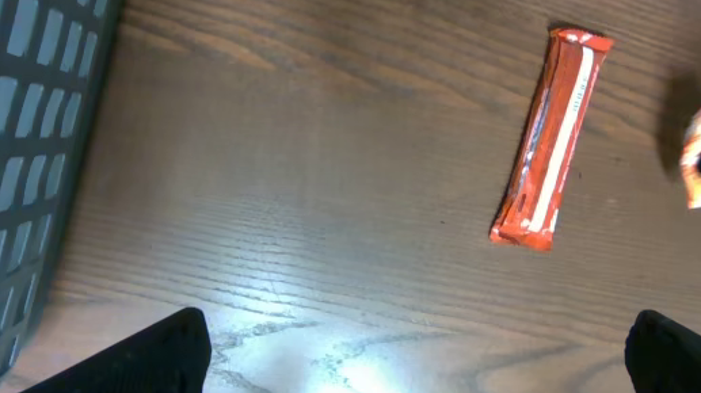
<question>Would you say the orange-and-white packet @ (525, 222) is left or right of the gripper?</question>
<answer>Relative to the end effector, the orange-and-white packet @ (525, 222) falls on the right.</answer>
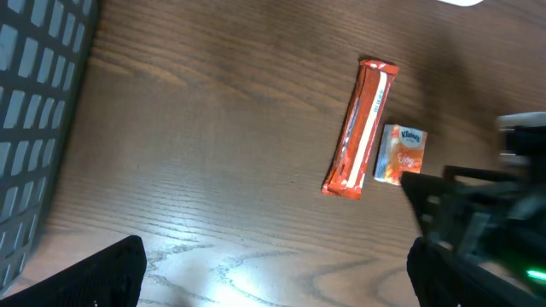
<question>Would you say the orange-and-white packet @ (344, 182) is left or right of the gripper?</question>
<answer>Relative to the end effector, the orange-and-white packet @ (344, 182) falls on the right.</answer>
